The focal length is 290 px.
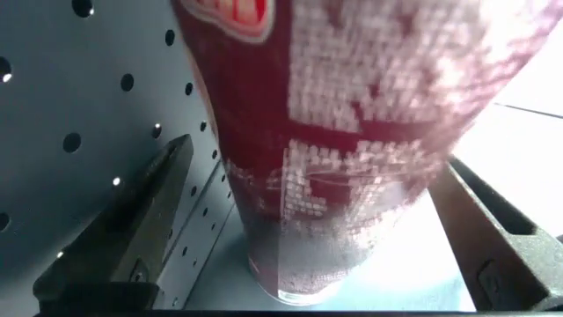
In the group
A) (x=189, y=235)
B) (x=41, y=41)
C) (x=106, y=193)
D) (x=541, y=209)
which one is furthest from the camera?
(x=541, y=209)

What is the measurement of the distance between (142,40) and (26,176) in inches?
1.87

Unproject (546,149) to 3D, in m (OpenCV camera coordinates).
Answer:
(0.239, -0.012, 0.256)

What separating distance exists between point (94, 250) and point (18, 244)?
15mm

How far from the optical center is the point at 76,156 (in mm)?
75

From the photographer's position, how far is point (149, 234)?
3.38 inches

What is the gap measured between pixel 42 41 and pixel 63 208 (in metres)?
0.041

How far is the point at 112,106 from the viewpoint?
0.269 ft

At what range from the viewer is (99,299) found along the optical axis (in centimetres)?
6.1

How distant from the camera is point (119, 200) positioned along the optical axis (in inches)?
3.38

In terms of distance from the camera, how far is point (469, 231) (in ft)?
0.296

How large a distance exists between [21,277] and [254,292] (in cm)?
13.2

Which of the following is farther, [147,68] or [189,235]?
[189,235]

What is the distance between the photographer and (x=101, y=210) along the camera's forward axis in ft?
0.291

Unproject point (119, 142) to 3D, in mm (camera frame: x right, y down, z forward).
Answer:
(-49, -6, 88)

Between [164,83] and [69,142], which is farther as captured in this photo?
[164,83]

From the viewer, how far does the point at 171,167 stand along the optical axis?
102mm

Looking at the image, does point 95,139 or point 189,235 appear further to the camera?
point 189,235

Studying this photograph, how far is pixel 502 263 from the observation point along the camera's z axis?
77 millimetres

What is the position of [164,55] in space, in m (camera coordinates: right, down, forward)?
(-0.038, -0.036, 0.097)

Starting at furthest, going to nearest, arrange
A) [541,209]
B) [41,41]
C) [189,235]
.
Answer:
[541,209] > [189,235] > [41,41]

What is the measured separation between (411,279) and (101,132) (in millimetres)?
195

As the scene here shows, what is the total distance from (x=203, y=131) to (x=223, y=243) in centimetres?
9.2
